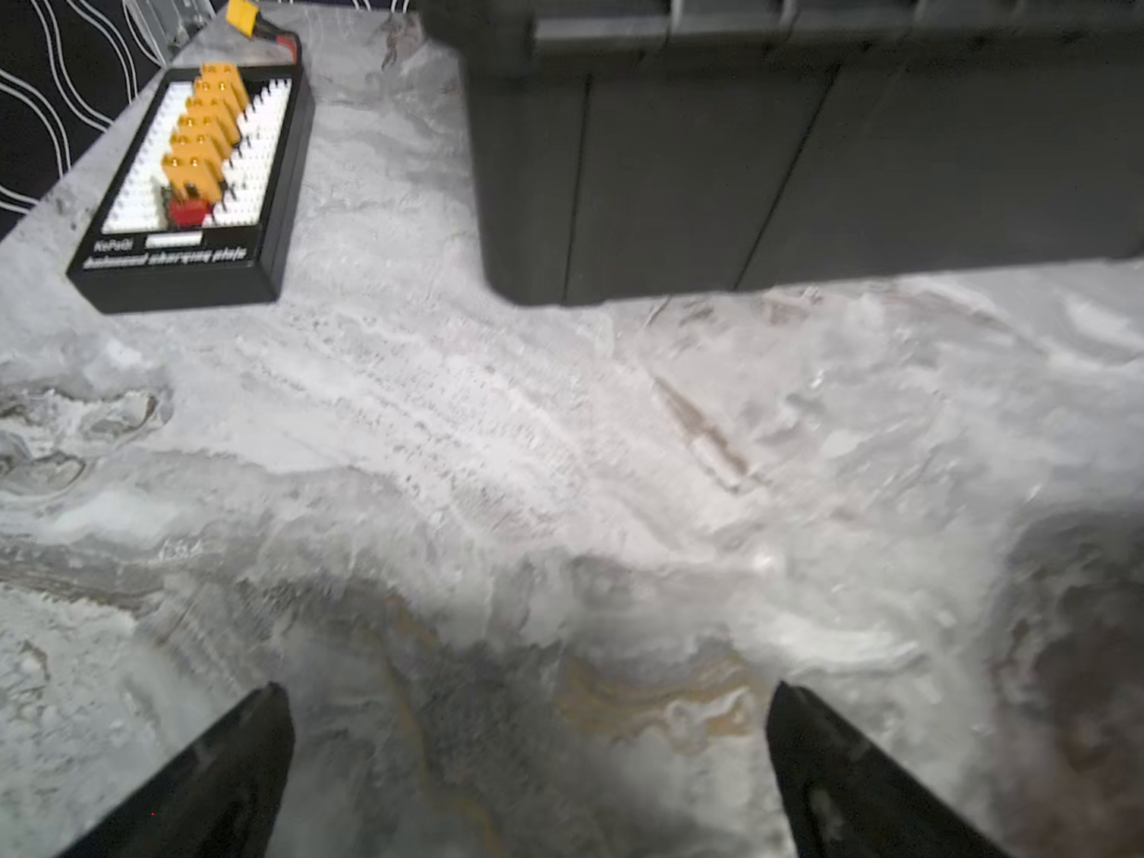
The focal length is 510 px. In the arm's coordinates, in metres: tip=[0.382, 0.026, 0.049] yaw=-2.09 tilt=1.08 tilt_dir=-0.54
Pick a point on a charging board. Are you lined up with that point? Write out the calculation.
Charging board: pixel (194, 182)
Where the gripper would land if lowered vertically: (525, 742)
Offset right in the image ≈ -0.133 m
Offset up in the image ≈ 0.178 m
Image right, in the arm's axes = (cos(yaw), sin(yaw)) = (cos(-2.09), sin(-2.09)) = (-0.496, -0.868)
Image up, in the arm's axes = (-sin(yaw), cos(yaw)) = (0.868, -0.496)
Move = offset right × image right + offset up × image up = -0.133 × (-0.496, -0.868) + 0.178 × (0.868, -0.496) = (0.220, 0.027) m
Goal = tip + move = (0.382, 0.026) + (0.220, 0.027) = (0.602, 0.053) m
Distance to move = √(0.220² + 0.027²) = 0.222 m
Lined up (within 0.02 m)? 0.222 ≥ 0.02, so no
